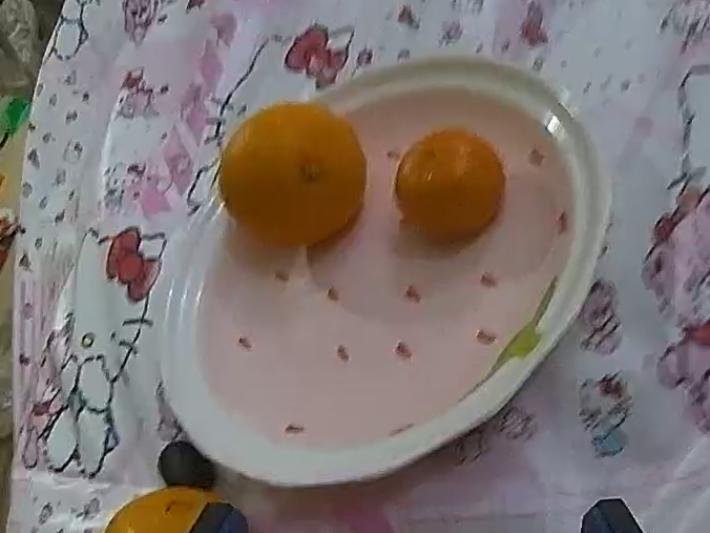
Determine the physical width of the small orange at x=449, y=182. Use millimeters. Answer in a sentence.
It measures about 41 millimetres.
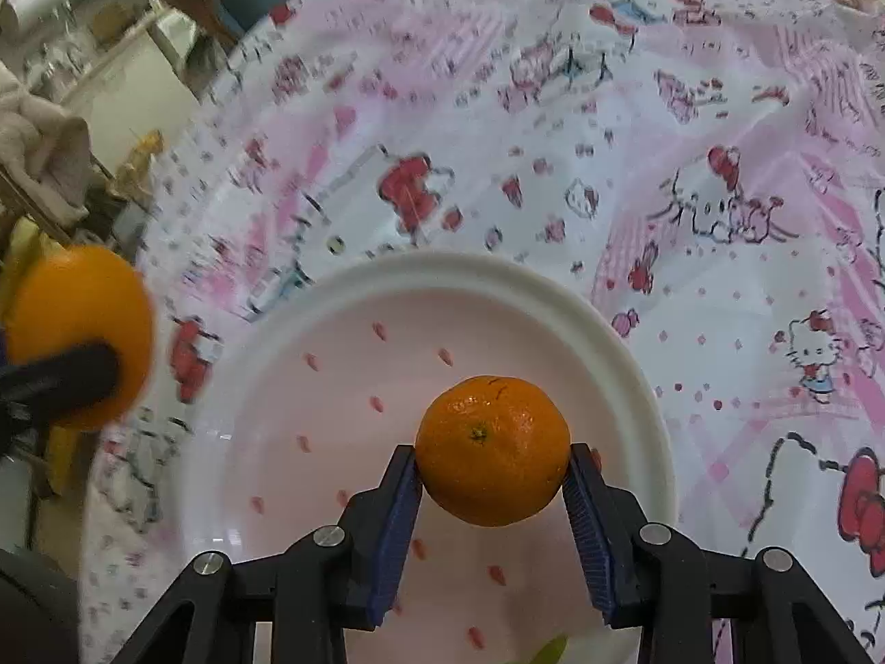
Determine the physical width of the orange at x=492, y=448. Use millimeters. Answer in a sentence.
It measures about 41 millimetres.
